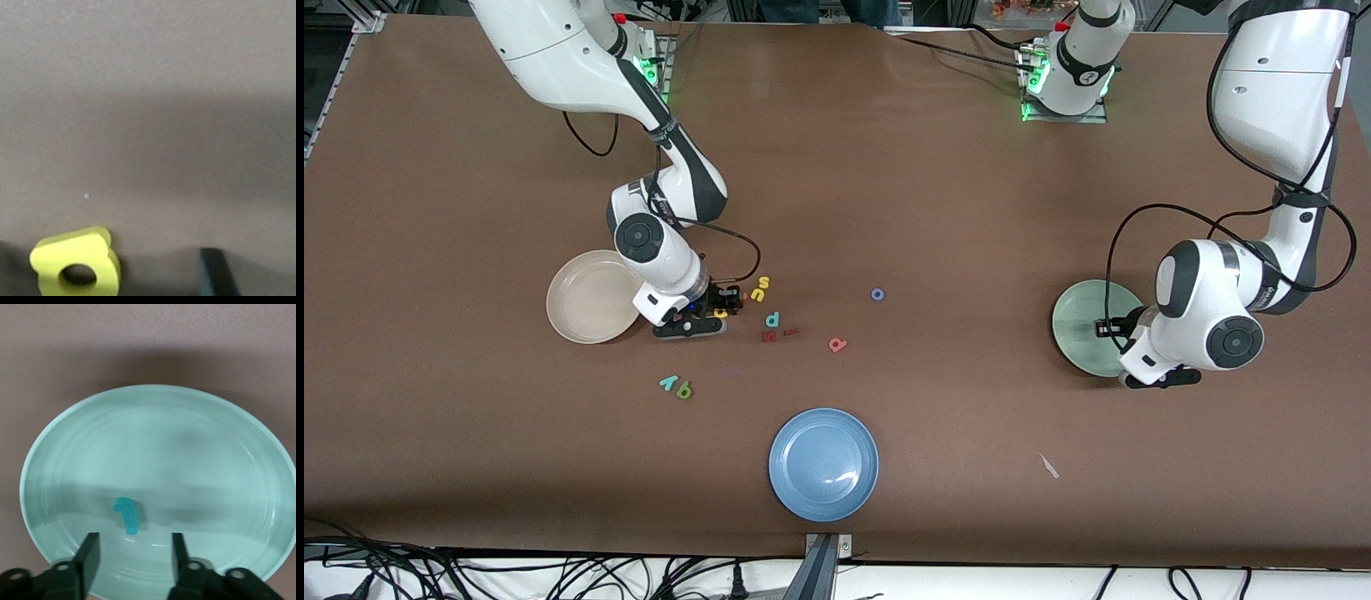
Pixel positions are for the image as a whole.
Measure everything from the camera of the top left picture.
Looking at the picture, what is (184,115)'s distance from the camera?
14.7cm

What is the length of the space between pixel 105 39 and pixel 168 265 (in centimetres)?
7.1

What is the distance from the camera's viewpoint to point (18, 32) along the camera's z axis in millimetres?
144

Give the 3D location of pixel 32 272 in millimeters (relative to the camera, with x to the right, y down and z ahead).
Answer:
(-36, 39, 161)

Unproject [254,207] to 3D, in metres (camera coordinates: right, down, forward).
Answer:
(0.031, 0.017, 0.153)

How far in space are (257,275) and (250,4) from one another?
0.266 ft

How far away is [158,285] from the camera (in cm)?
16.0

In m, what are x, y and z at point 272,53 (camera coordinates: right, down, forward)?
(0.035, -0.027, 0.142)

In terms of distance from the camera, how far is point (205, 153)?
0.491 feet

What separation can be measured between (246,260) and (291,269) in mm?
14

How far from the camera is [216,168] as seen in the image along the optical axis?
151 mm

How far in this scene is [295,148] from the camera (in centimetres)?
14.8

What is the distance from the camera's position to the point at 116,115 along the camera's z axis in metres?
0.148

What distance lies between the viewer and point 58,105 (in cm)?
14.8

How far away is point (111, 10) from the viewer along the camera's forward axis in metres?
0.141

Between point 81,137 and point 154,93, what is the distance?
0.084ft

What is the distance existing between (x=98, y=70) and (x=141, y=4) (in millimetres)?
23

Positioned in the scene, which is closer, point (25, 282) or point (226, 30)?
point (226, 30)

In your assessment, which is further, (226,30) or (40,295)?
(40,295)

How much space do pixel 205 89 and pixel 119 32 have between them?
0.030 m
